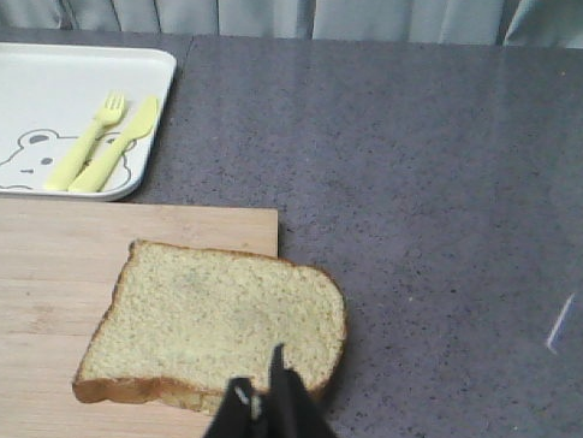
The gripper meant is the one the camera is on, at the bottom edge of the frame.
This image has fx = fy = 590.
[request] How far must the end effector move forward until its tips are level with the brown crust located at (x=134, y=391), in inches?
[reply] 6.9
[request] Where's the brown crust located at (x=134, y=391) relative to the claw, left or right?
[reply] left
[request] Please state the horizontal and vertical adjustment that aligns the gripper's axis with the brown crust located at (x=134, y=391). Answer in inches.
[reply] left by 2.7 / down by 4.3
